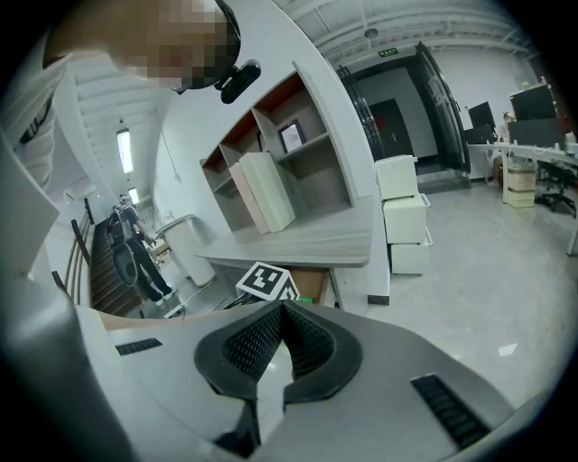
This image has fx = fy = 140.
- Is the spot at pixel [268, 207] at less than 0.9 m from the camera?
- yep
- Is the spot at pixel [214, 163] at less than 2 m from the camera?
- yep
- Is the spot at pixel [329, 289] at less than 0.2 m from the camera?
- nope
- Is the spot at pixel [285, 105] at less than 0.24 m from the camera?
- nope
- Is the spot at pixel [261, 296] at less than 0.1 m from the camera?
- nope
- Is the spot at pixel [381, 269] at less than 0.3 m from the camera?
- nope
